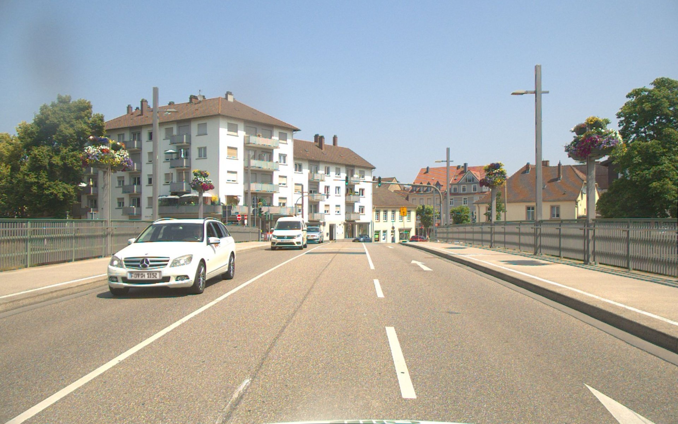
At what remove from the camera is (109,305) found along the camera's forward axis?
396 inches

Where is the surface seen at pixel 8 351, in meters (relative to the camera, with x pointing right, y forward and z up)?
(-3.87, 6.56, -1.56)

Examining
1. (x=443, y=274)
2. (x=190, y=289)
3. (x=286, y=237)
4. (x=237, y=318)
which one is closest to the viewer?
(x=237, y=318)

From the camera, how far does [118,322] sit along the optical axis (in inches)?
320

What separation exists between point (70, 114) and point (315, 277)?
70.8 meters

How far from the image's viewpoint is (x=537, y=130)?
22.0 m

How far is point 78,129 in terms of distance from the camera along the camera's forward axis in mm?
72510

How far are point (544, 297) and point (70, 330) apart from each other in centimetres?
817

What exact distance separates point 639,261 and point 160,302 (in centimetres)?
1137

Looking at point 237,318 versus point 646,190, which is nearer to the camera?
point 237,318

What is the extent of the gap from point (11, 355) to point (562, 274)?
11.7m

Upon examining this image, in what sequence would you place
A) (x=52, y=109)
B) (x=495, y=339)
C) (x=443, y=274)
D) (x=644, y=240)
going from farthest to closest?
1. (x=52, y=109)
2. (x=443, y=274)
3. (x=644, y=240)
4. (x=495, y=339)

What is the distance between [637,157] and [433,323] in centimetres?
4089

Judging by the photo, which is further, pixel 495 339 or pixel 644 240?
pixel 644 240

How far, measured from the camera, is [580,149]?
16542 mm

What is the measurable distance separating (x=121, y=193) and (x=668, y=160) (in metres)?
66.5

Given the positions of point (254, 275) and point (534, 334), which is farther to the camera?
point (254, 275)

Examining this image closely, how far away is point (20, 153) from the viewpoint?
74.2 m

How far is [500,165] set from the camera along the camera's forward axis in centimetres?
2874

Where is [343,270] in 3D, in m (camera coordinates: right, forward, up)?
(-0.05, 16.21, -1.67)

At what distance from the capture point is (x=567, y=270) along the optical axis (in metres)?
14.8

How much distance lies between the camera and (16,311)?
30.9 feet

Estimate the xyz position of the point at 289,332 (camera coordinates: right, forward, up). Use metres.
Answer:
(-0.70, 7.29, -1.51)
